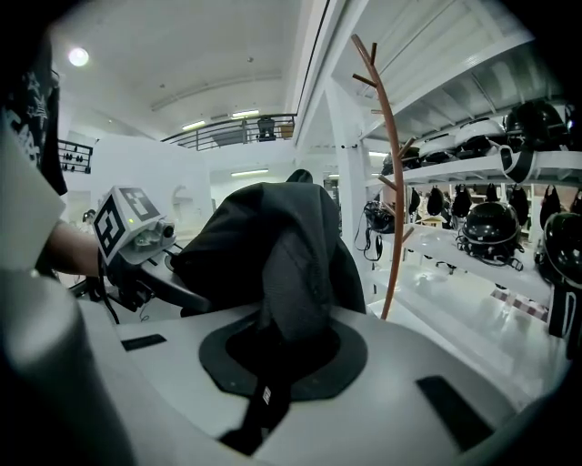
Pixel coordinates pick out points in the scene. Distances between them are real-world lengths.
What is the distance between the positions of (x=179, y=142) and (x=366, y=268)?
18.827 feet

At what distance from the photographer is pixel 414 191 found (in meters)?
1.11

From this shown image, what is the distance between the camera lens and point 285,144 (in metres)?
3.59

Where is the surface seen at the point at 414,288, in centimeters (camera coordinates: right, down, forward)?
(96.5, 46.3, 81.6)

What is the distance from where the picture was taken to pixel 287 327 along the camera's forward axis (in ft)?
0.23

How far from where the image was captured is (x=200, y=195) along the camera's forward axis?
201.3 cm

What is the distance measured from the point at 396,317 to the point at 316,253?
4.856 feet

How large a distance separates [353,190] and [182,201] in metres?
2.52

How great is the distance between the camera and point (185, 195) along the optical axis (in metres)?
1.94

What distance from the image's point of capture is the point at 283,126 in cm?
345.9

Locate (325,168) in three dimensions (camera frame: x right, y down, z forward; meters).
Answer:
(1.212, -2.184, 4.604)

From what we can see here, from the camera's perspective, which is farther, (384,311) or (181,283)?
(384,311)

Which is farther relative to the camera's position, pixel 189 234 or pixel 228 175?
pixel 228 175

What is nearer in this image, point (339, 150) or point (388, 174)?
point (388, 174)

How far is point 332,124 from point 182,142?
15.438ft

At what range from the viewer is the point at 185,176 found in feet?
6.19

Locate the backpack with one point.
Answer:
[272, 245]

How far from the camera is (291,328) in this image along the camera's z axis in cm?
7.0
